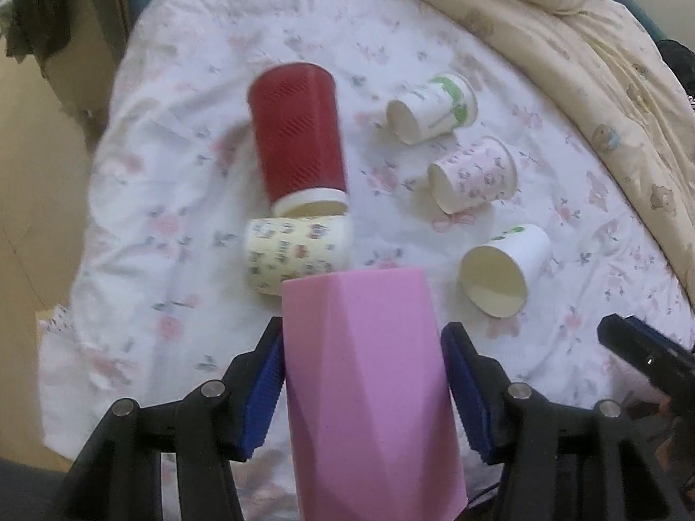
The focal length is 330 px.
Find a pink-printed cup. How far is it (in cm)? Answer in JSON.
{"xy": [479, 174], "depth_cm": 27.7}
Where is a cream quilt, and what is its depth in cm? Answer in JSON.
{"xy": [537, 8], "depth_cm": 44.3}
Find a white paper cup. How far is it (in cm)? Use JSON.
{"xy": [499, 271], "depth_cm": 25.5}
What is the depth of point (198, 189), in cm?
24.9
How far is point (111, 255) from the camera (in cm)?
19.1
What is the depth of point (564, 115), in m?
0.43
